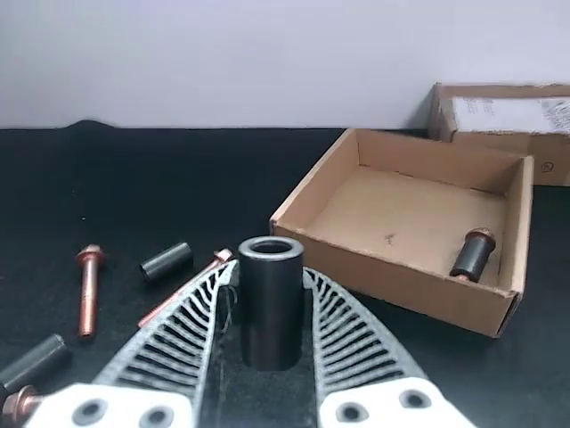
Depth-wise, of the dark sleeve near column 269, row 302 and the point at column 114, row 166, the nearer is the dark sleeve near column 269, row 302.
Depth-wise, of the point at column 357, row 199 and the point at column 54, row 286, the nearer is the point at column 54, row 286.
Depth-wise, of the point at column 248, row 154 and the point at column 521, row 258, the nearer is the point at column 521, row 258.
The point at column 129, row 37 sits forty-four centimetres from the camera.
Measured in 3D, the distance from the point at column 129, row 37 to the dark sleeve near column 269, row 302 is forty-two centimetres.
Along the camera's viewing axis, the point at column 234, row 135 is forty-seven centimetres out.
